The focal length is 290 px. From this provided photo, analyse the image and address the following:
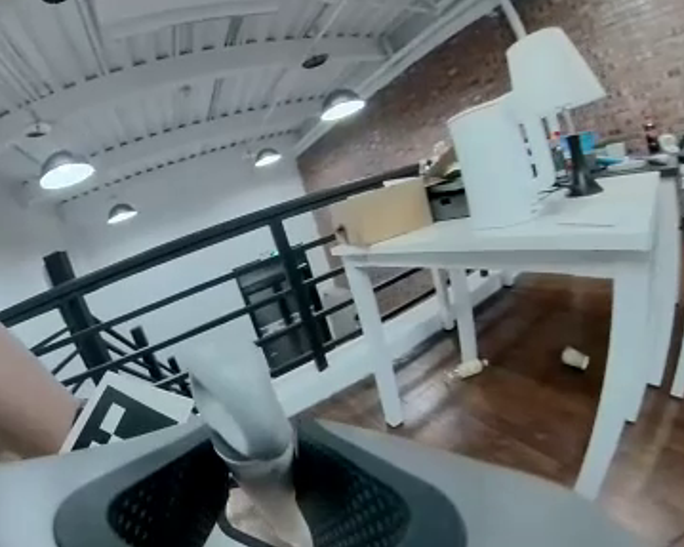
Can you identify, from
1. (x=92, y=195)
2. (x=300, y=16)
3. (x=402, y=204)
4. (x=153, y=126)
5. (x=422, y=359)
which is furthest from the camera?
(x=92, y=195)

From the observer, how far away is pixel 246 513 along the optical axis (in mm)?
816

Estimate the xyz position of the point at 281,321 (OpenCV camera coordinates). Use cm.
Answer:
(-155.6, 124.6, 737.4)

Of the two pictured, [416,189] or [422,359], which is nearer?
[416,189]

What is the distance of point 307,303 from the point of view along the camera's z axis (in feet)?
4.745

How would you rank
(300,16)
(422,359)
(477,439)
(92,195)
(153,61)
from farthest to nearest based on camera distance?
(92,195) → (300,16) → (153,61) → (422,359) → (477,439)

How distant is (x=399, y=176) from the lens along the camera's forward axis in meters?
1.732

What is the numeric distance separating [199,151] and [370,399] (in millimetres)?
5776

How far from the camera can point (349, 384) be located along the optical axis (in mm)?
1532

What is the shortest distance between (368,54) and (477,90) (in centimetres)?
155.8

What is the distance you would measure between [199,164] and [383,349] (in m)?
5.893

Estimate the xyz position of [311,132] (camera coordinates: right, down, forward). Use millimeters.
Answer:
(-534, -2935, 5726)

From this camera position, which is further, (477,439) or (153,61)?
(153,61)

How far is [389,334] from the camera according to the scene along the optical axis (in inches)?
67.22

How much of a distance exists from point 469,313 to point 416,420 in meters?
0.532

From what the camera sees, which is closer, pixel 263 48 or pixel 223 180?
pixel 263 48

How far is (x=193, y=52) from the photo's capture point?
2439 millimetres

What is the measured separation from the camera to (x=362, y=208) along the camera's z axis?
0.782 m

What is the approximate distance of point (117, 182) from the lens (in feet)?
14.916

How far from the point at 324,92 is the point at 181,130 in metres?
2.730

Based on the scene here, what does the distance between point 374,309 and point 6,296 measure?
410.4 cm

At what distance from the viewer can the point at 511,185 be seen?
20.95 inches

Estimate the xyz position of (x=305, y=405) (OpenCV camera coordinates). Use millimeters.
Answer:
(-164, 676, 1411)
